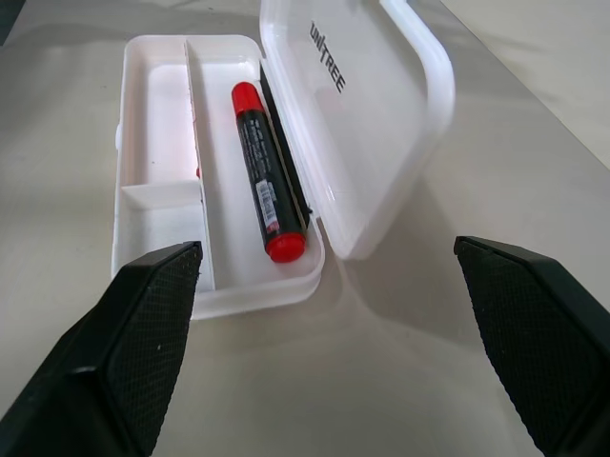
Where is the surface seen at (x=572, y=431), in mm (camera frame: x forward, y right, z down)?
(61, 45, 33)

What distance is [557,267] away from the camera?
7.3cm

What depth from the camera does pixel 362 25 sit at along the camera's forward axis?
0.13m

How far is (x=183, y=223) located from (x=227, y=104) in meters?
0.10

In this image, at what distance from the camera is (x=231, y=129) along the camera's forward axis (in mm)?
229

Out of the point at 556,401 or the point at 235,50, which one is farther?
the point at 235,50

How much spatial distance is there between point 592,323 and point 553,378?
0.041 feet

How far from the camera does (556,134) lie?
10.68 inches

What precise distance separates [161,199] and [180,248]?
10.1cm

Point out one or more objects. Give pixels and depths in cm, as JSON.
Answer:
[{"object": "red marker", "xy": [262, 182], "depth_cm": 18.8}]

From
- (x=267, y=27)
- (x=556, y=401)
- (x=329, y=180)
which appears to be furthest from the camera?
(x=267, y=27)

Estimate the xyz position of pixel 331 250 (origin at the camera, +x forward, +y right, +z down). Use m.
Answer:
(0.188, 0.015, 0.011)

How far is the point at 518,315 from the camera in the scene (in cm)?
7.5

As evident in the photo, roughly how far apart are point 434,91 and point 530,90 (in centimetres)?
28.0

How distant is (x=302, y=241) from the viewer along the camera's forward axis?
17.2cm

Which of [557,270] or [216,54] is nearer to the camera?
[557,270]

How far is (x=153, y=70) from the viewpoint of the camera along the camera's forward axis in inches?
9.95

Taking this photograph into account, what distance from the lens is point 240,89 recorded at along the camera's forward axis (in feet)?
0.77
